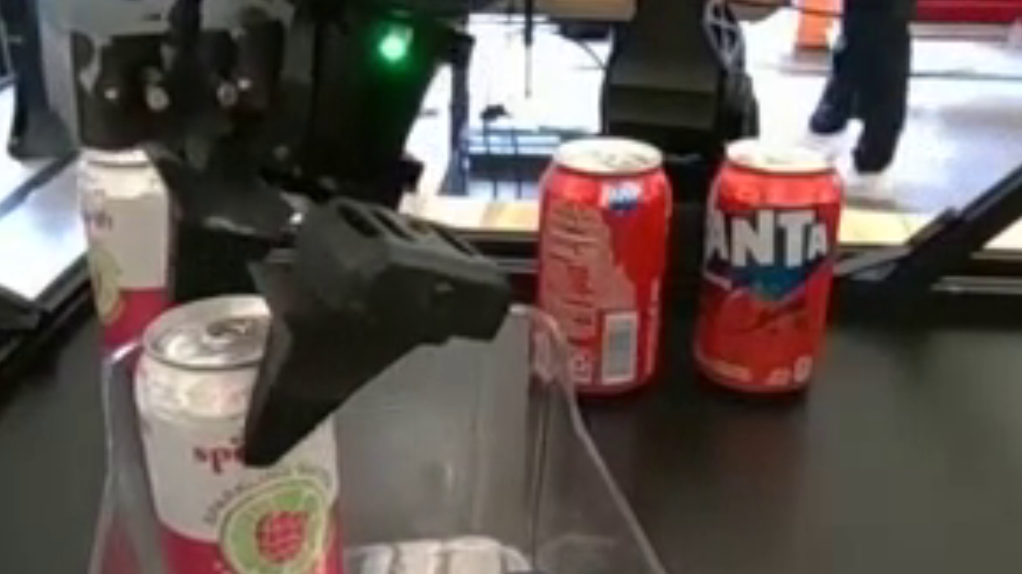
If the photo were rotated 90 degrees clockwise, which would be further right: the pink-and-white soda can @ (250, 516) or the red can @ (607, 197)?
the red can
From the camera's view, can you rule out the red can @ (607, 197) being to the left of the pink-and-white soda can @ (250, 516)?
yes
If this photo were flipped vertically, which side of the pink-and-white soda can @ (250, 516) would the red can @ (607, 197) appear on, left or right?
right
